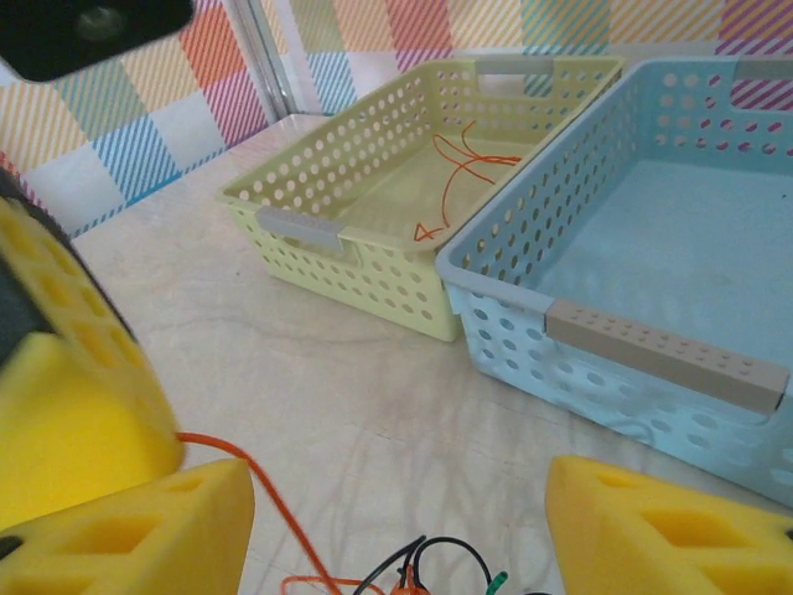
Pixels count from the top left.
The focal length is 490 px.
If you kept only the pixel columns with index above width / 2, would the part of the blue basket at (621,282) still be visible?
yes
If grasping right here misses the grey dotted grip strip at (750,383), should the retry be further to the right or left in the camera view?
right
